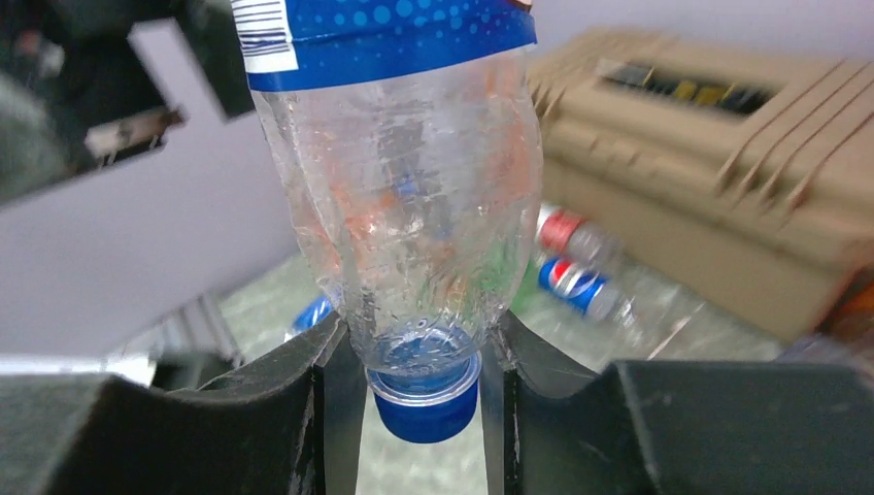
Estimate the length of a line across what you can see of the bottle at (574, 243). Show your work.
True size ~ 5.4 cm
Edges: (569, 257), (585, 219)
Size in pixels = sqrt((585 - 569)**2 + (257 - 219)**2) = 41 px
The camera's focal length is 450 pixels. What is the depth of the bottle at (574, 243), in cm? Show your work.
Depth = focal length * true size / size in pixels = 450 * 5.4 / 41 = 59.3 cm
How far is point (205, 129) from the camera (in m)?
0.59
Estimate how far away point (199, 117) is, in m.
0.58
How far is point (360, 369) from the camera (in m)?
0.12
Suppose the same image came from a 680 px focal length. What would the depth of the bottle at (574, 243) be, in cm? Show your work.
Depth = focal length * true size / size in pixels = 680 * 5.4 / 41 = 89.6 cm
